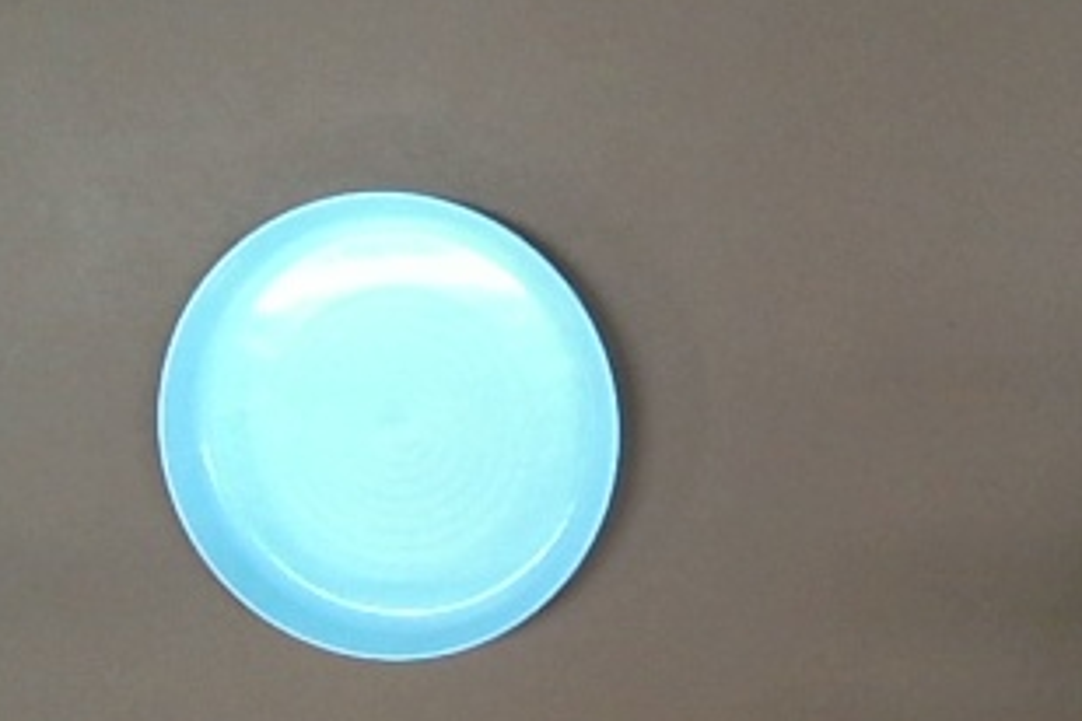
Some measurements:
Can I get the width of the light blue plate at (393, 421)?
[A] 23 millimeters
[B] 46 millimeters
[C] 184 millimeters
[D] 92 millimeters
C
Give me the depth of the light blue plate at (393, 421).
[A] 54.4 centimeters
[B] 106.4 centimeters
A
